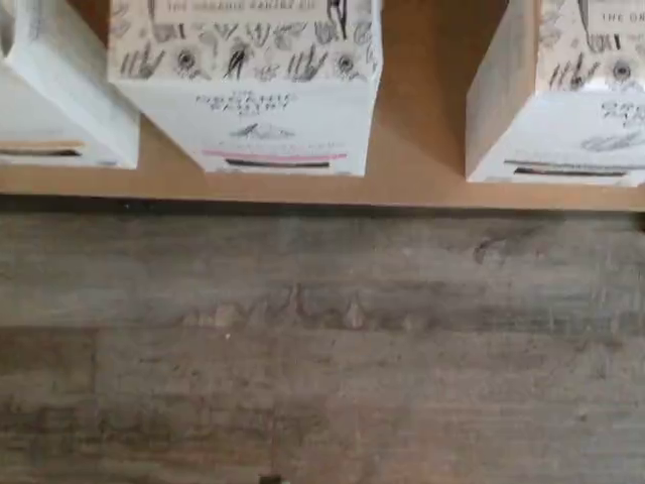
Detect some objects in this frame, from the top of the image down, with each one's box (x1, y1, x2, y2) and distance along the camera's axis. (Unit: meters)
white cardboard box: [109, 0, 382, 175]; 0.275 m
white cardboard box: [467, 0, 645, 187]; 0.268 m
white cardboard box: [0, 0, 139, 168]; 0.334 m

